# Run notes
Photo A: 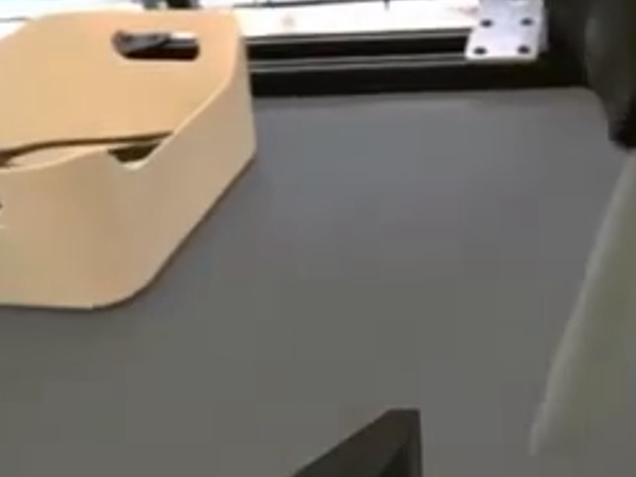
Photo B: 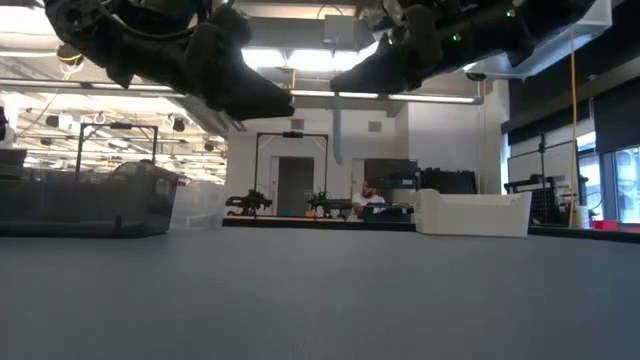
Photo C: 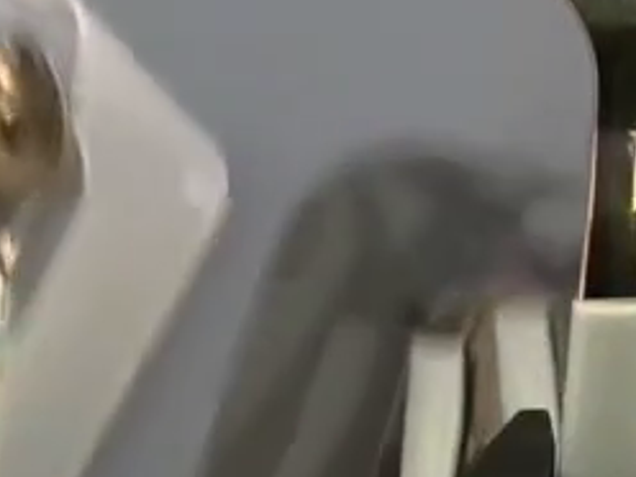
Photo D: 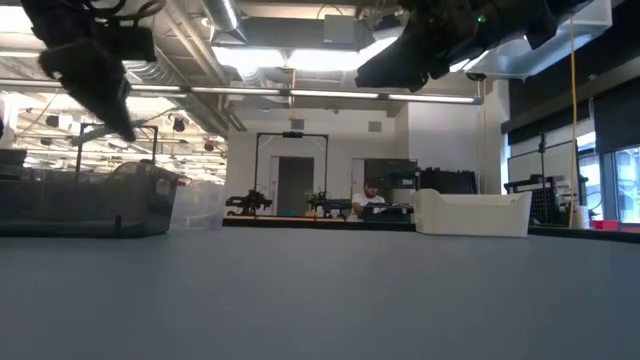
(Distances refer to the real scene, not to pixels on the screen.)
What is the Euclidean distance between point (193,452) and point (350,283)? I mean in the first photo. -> About 4.6 in, straight-line.
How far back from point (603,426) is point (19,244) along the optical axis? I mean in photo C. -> Approximately 8.4 in.
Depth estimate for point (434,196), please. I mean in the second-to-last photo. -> It's 9.7 in away.
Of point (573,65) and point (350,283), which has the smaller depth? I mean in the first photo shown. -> The closer one is point (350,283).
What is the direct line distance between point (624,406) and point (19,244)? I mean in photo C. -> Around 9.7 in, point to point.
